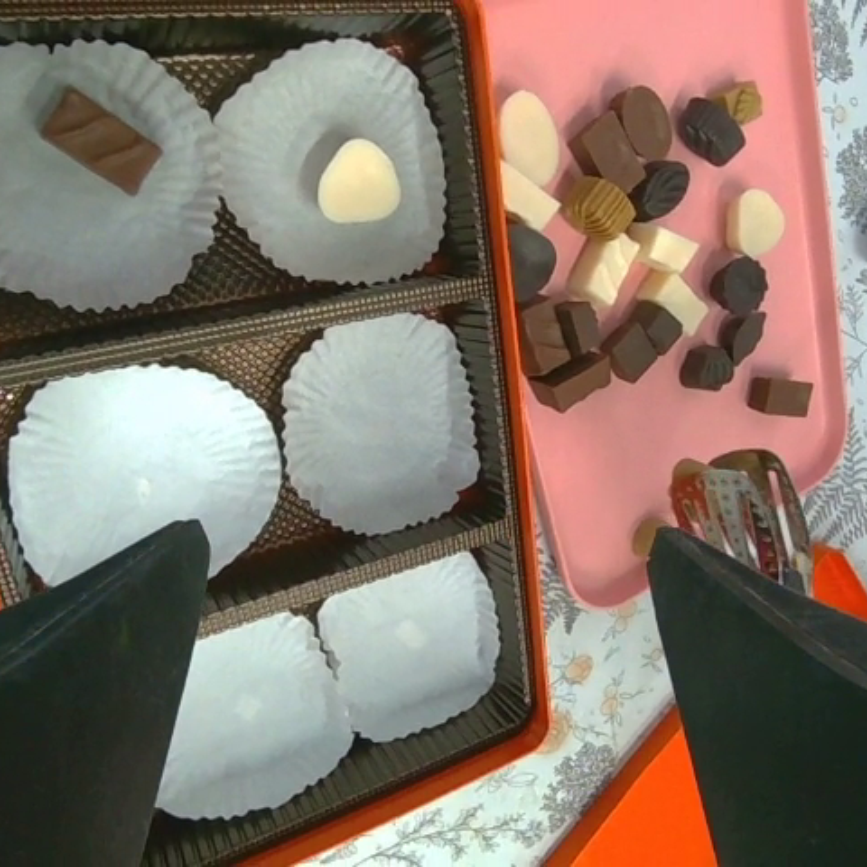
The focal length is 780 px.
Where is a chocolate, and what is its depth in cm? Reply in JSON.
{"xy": [85, 130], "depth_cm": 25.6}
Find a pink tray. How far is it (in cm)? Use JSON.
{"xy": [580, 49], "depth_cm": 35.2}
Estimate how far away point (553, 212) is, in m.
0.34
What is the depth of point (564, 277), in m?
0.37
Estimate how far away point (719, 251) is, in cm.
41.7
